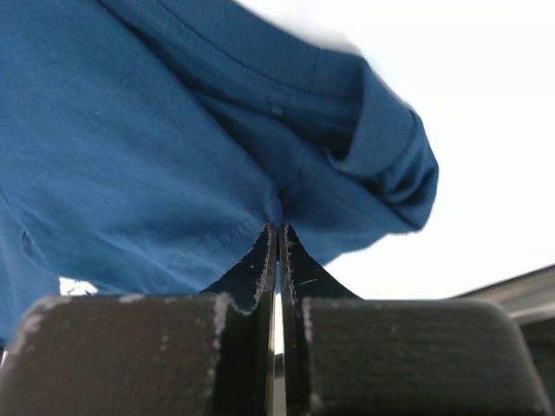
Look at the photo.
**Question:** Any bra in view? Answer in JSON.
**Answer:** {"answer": false}

